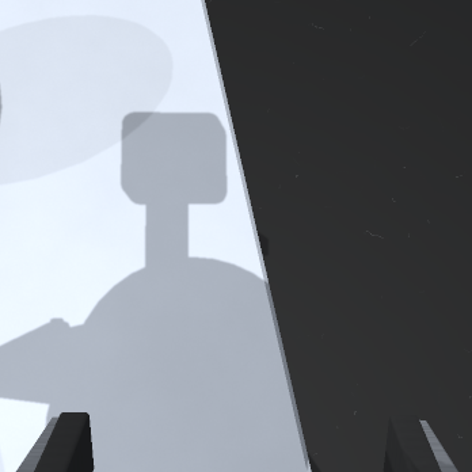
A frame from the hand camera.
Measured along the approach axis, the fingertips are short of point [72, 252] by 13.0 centimeters.
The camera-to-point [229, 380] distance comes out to 25.1 centimeters.
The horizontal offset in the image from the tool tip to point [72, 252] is 6.7 centimeters to the left.
